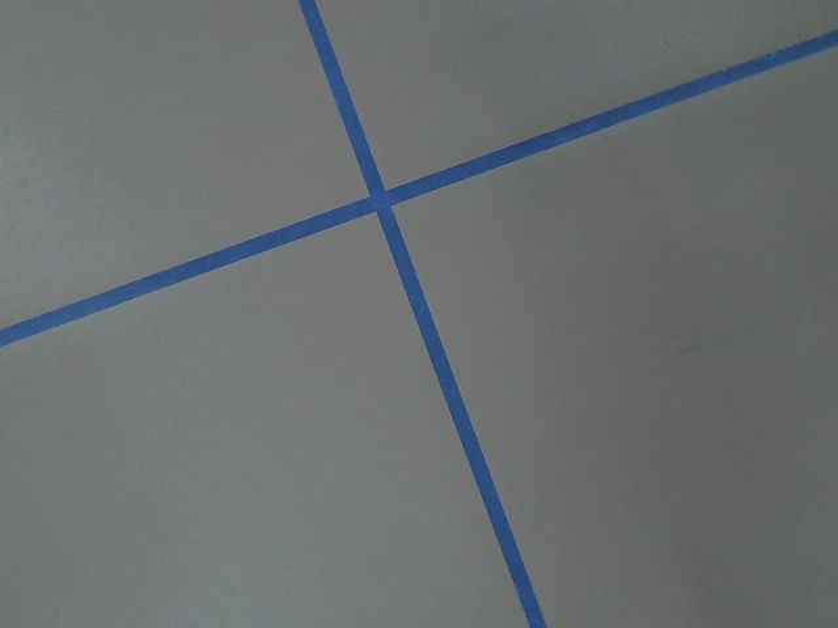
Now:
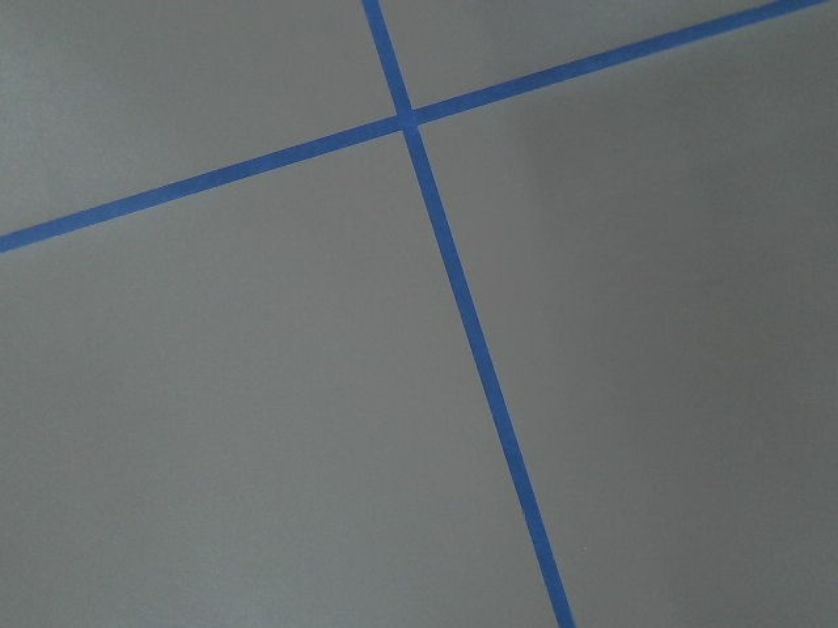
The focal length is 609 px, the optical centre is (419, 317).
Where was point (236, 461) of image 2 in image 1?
[225, 551]
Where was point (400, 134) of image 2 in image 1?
[373, 215]
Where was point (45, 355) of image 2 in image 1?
[28, 454]
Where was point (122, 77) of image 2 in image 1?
[93, 172]
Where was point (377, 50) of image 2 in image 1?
[348, 133]
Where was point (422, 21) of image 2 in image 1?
[391, 102]
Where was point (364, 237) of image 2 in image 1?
[343, 320]
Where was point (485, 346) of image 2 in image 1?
[469, 423]
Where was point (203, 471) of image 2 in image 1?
[193, 563]
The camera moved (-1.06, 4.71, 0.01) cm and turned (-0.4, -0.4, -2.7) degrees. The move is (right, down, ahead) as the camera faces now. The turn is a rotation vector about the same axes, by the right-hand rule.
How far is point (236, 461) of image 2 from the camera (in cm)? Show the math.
Same point in image 1: (225, 551)
Lens distortion: small
With the camera's turn undone = (225, 551) rotated by (0.4, 0.4, 2.7) degrees = (220, 536)
Shift in y = 536 - 461 = 75 px
Pixels from centre = 536 - 317 = 219 px
Depth = (focal length * move down - pixels from centre * move ahead) / shift = (609 * 4.71 - 219 * 0.01) / 75 = (2868.39 - 2.19) / 75 = 2866.2 / 75 = 38.2 cm
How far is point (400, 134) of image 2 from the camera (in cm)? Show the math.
Same point in image 1: (373, 215)
Lens distortion: small
With the camera's turn undone = (373, 215) rotated by (0.4, 0.4, 2.7) degrees = (382, 209)
Shift in y = 209 - 134 = 75 px
Pixels from centre = 209 - 317 = -108 px
Depth = (focal length * move down - pixels from centre * move ahead) / shift = (609 * 4.71 - (-108) * 0.01) / 75 = (2868.39 - (-1.08)) / 75 = 2869.47 / 75 = 38.3 cm
